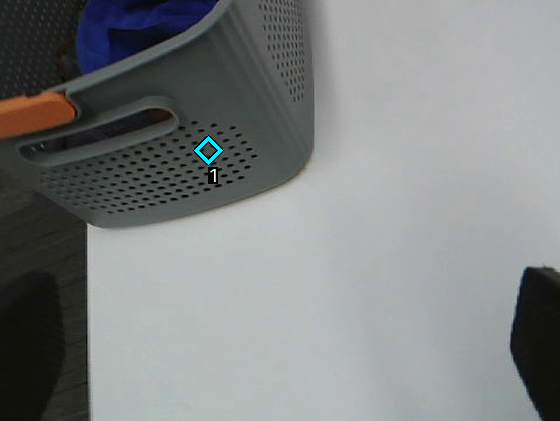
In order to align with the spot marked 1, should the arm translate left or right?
left
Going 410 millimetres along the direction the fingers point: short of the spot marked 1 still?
no
